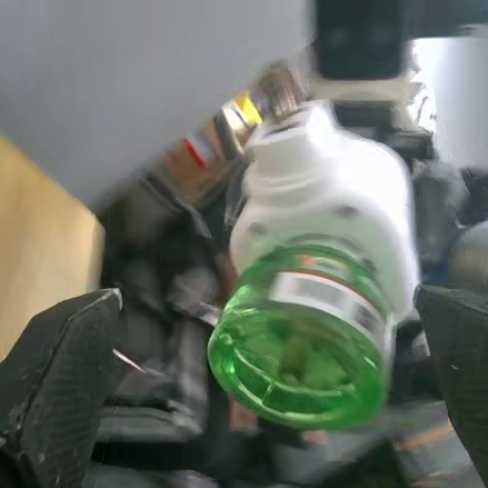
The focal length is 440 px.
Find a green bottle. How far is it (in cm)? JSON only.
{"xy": [302, 338], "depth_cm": 9.9}
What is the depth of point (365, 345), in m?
0.097
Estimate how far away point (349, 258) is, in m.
0.113
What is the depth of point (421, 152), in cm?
18.9
